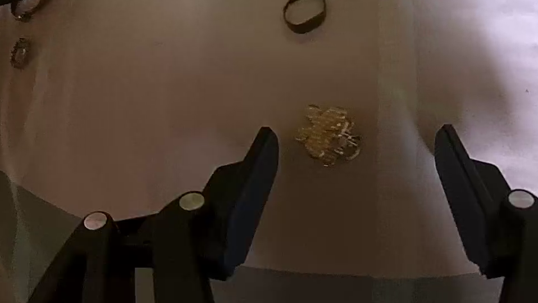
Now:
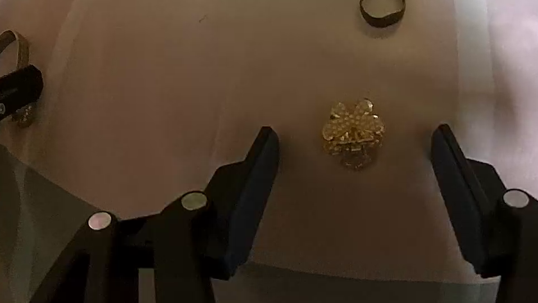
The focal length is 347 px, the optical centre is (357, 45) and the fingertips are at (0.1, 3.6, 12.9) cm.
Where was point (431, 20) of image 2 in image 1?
[354, 20]
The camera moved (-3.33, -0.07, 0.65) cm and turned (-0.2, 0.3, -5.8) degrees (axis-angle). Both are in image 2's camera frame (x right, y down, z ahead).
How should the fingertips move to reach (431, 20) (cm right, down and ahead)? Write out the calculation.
Same point in image 1: (354, 20)
Lens distortion: small
Without the rotation = (354, 20) rotated by (0.2, -0.3, 5.8) degrees = (355, 19)
Disparity in x = 355 - 431 = -76 px
Pixels from centre = 355 - 357 = -2 px
Depth = (focal length × move right - pixels from centre × move ahead) / disparity = (347 × (-3.33) - (-2) × 0.65) / (-76) = (-1155.51 - (-1.3)) / (-76) = -1154.21 / (-76) = 15.2 cm
Right of the camera = (x - centre x) × depth / focal length = (431 - 357) × 15.2 / 347 = 3.2 cm
Down from the camera = (y - centre y) × depth / focal length = (20 - 45) × 15.2 / 347 = -1.1 cm
Offset = (right, down, depth) - fingertips = (3.2, -1.1, 15.2) - (0.1, 3.6, 12.9) = (3.1, -4.7, 2.3) cm
Would closing now pinch that exact spot? no
